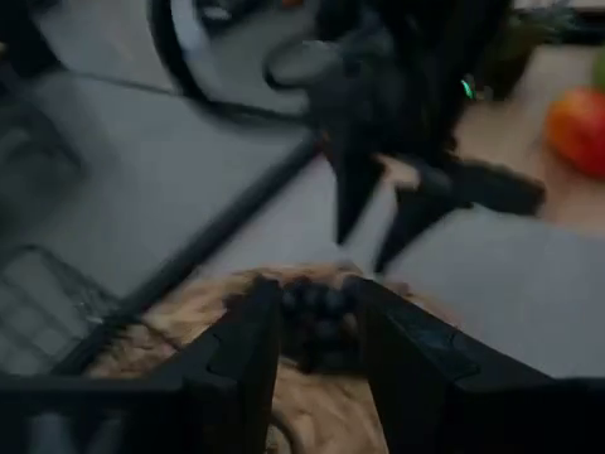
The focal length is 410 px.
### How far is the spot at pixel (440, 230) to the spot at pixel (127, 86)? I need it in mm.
3760

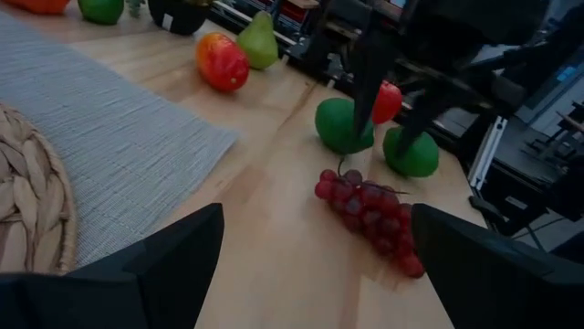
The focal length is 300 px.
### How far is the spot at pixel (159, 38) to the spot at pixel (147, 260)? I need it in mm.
475

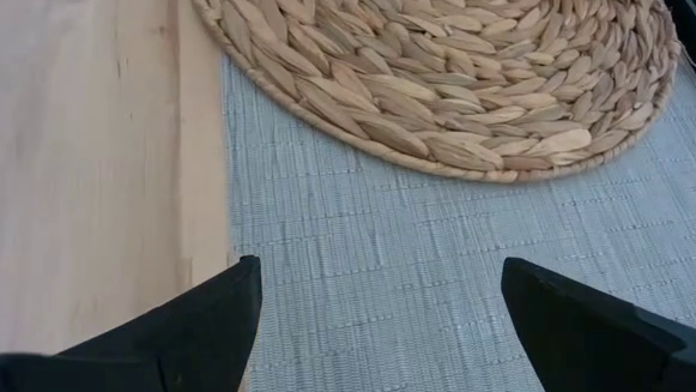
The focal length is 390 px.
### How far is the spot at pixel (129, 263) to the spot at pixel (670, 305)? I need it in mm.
287

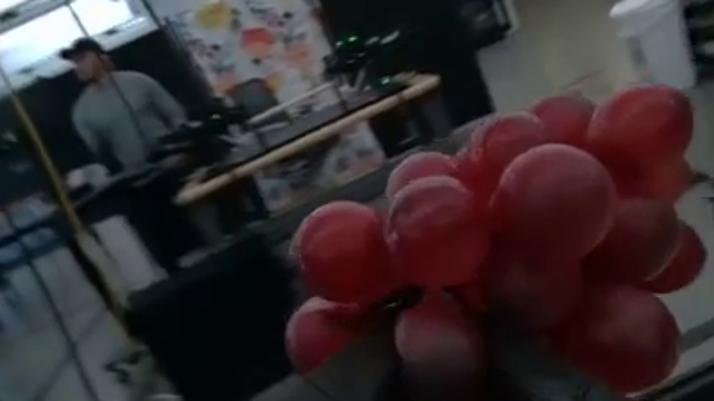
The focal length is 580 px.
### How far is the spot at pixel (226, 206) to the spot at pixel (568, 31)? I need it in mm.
2972

